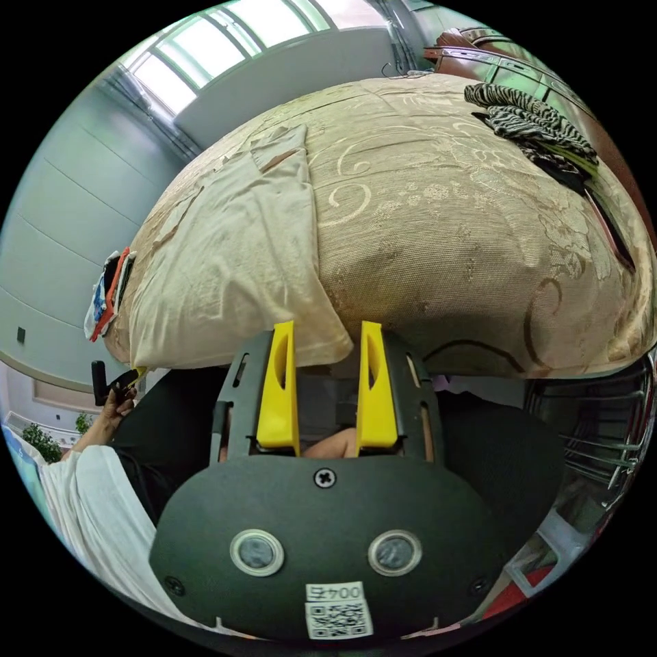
Input: What is the depth value of pixel (478, 288)? I need it in centimetres. A rough figure will do.
Output: 15
Input: how far is pixel (473, 361) from pixel (365, 166) in real life
I need it in centimetres. A rough figure will do.
Output: 33
Input: how far behind pixel (473, 361), depth-wise, is pixel (235, 283)? I need it in centimetres. A rough figure will do.
Output: 4
